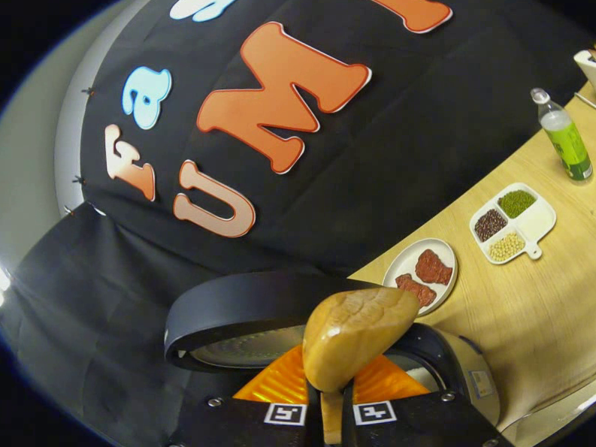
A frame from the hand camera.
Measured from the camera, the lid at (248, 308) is 124 mm away.
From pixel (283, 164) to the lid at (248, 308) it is 534 mm.
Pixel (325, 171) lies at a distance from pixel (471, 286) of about 460 mm.
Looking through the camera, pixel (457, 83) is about 358 mm away.
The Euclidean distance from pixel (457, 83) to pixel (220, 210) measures 787 mm.
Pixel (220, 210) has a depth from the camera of 760 mm.
